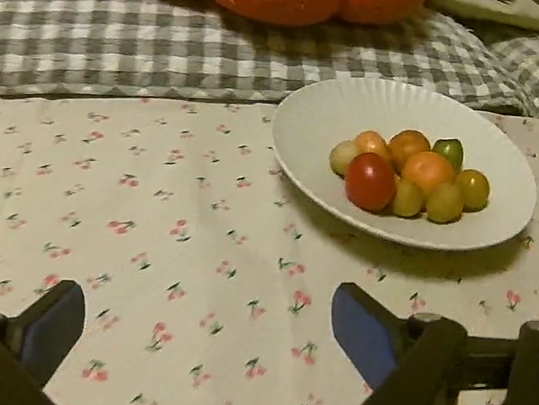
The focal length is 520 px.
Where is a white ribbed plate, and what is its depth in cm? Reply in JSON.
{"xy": [326, 113], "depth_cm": 42.9}
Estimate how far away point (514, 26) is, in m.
0.63
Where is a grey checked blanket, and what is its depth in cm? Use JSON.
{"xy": [58, 18], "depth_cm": 47.4}
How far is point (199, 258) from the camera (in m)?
0.33
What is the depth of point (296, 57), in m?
0.48
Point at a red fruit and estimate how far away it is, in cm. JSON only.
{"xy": [369, 182], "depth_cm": 33.5}
